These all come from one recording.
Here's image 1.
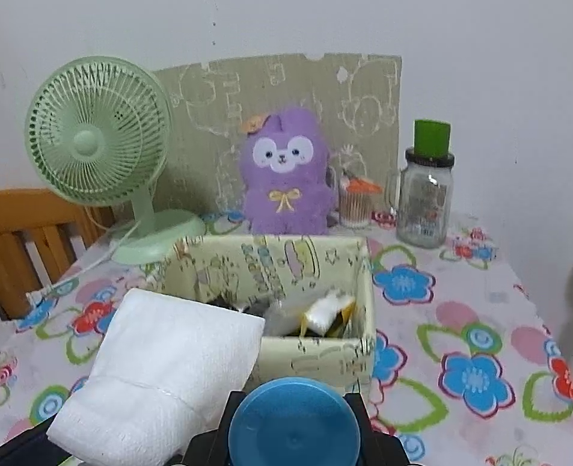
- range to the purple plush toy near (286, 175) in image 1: 0.546 m.
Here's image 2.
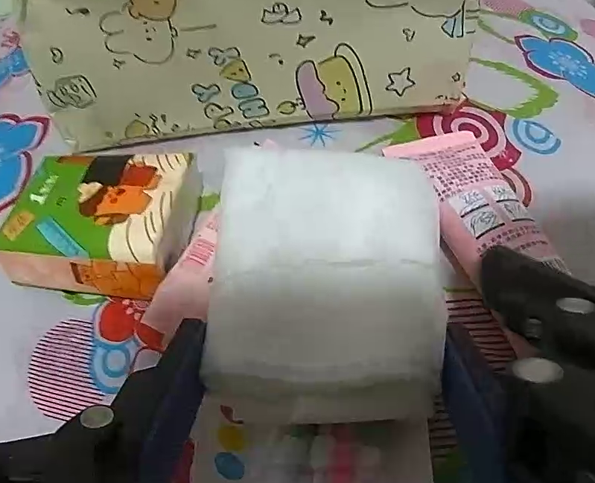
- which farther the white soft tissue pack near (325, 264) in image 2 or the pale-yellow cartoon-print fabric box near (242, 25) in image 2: The pale-yellow cartoon-print fabric box.
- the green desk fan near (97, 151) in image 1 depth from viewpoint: 0.431 m.
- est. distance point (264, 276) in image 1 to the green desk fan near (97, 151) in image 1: 0.275 m.
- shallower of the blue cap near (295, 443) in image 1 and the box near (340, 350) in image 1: The blue cap.
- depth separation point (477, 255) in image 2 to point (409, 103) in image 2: 0.061 m.
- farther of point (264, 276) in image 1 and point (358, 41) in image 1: Point (358, 41) in image 1.
